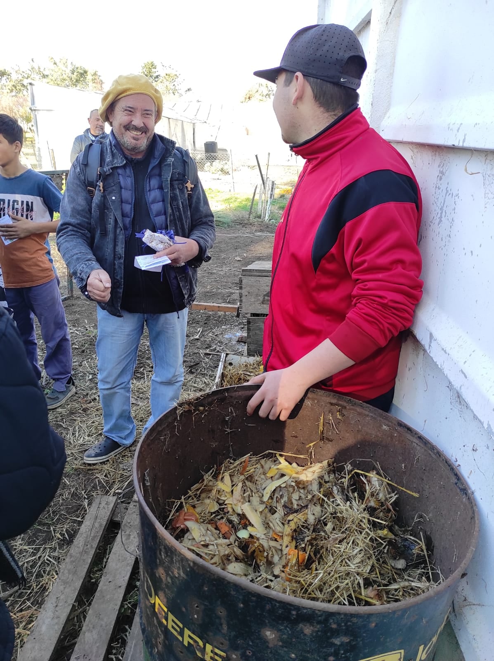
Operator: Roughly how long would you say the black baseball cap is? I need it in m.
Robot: 0.26 m.
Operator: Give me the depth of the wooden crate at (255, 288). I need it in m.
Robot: 2.79 m.
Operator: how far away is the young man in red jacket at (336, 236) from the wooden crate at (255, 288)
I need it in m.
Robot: 1.50 m.
